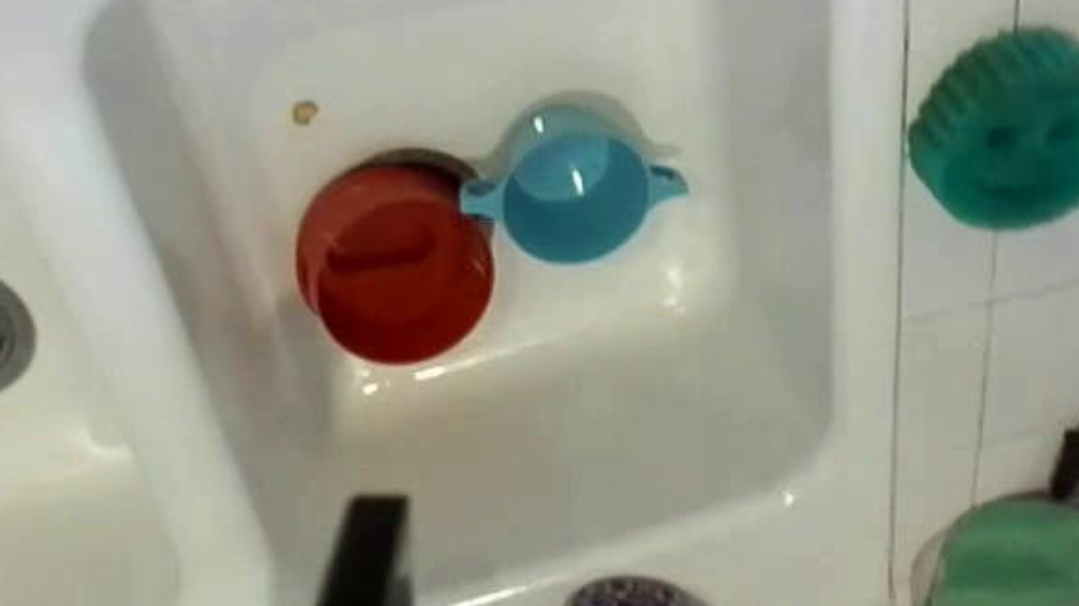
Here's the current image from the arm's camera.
1. To set a block down between the blue cup @ (575, 189) and the red cup @ (395, 249) in the image, which side of the red cup @ (395, 249) should it go on, right or left? Answer in JSON.
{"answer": "right"}
2. If the red cup @ (395, 249) tows the blue cup @ (575, 189) behind it, which way is the pair heading in the image, right or left? Answer in JSON.
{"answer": "left"}
